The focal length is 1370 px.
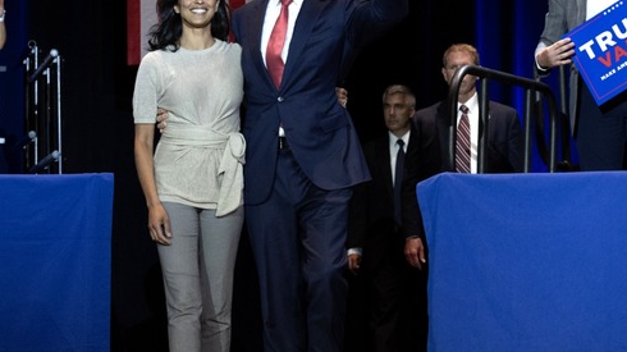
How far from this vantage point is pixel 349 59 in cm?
481

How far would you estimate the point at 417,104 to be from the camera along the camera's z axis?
8.13 m

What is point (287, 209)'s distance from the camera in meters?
4.63

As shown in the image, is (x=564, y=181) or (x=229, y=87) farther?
(x=229, y=87)

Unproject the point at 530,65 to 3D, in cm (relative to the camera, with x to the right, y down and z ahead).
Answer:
(126, -64, 800)

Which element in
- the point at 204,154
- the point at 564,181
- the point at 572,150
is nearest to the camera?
the point at 564,181

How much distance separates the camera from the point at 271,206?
4.63m

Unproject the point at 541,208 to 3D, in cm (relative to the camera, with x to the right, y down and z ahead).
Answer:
(66, 9, 397)

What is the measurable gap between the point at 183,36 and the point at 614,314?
1822 millimetres

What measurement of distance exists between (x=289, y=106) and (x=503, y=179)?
90cm

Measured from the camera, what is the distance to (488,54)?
7.99 meters

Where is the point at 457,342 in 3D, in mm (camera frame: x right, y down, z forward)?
(427, 494, 4092)

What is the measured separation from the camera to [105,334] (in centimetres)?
412

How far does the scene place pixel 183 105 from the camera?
4661 millimetres

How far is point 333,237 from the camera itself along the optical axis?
460 centimetres

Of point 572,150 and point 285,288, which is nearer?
point 285,288

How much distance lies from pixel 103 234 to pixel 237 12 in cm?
112

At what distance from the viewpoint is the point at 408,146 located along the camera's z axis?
706cm

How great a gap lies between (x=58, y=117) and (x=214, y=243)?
6.59 feet

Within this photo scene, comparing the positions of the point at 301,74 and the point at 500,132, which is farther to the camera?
the point at 500,132

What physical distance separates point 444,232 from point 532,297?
0.35m

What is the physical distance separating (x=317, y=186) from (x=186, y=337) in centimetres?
67

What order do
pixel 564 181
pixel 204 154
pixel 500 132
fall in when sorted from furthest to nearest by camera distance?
pixel 500 132 → pixel 204 154 → pixel 564 181
